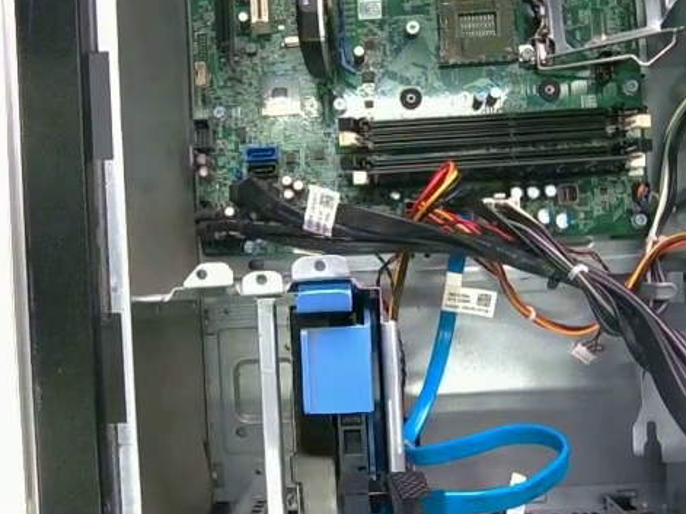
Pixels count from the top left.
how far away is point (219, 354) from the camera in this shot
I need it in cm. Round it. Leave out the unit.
33
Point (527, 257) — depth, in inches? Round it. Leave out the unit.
10
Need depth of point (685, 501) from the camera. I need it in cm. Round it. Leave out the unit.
29
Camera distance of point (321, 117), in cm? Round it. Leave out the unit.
32
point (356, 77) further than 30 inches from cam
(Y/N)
N
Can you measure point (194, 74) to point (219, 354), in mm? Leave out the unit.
156
